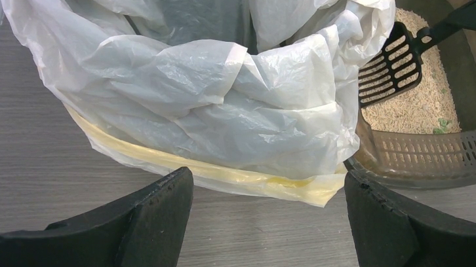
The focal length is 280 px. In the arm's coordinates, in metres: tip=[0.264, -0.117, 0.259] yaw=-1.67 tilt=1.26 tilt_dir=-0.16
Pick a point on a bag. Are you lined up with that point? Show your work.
Bag: at (167, 91)
Where the gripper would land, going straight down: (252, 199)
Offset right in the picture ≈ -0.055 m
Offset up in the picture ≈ 0.040 m
Picture right, in the arm's axes = (cos(yaw), sin(yaw)) = (cos(-1.67), sin(-1.67)) = (-0.099, -0.995)
Picture up, in the arm's axes = (-sin(yaw), cos(yaw)) = (0.995, -0.099)
Move = offset right × picture right + offset up × picture up = -0.055 × (-0.099, -0.995) + 0.040 × (0.995, -0.099) = (0.045, 0.051) m
New position = tip + move = (0.264, -0.117) + (0.045, 0.051) = (0.309, -0.066) m
Distance to move = √(0.045² + 0.051²) = 0.068 m
Lined up (within 0.02 m)? 0.068 ≥ 0.02, so no
